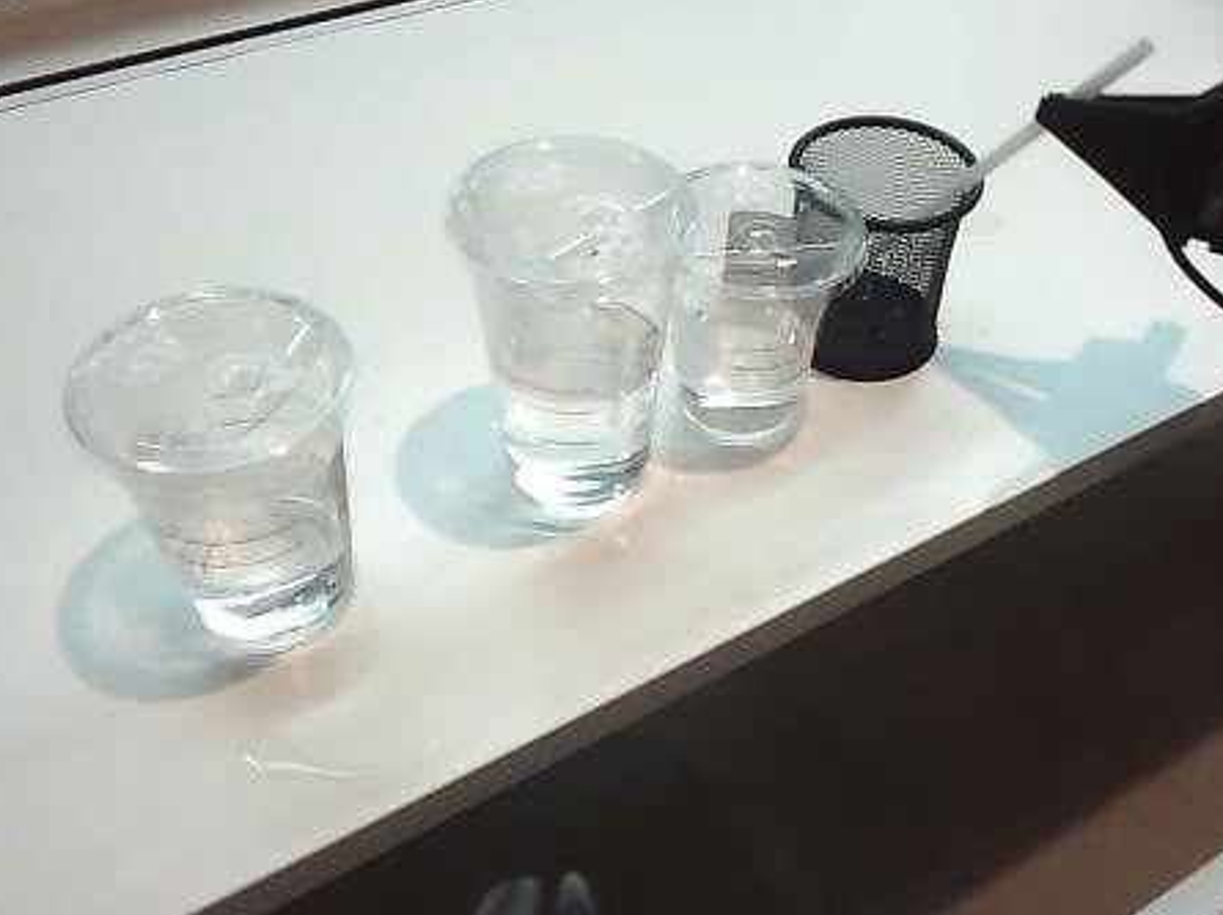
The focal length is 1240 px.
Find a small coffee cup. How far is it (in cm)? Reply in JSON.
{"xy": [748, 306], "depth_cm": 51.7}
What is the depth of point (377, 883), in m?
1.182
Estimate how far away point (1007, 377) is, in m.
0.636
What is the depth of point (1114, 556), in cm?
150.2
